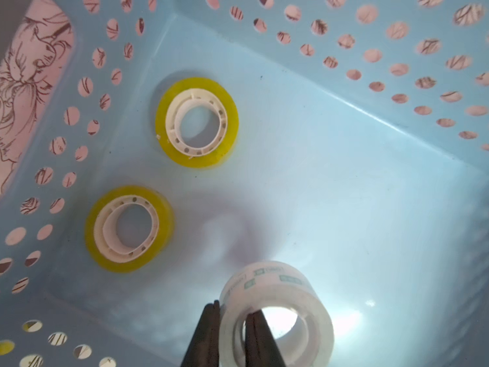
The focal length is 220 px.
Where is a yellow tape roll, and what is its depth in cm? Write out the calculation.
Location: (190, 93)
Endpoints: (155, 122), (238, 122)
Size in pixels = 238 - 155 = 83 px
Physical size: about 5.0 cm
Distance = focal length * physical size / size in pixels = 220 * 5.0 / 83 = 13.3 cm
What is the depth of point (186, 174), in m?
0.14
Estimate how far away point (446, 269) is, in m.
0.15
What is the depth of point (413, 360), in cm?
14.5
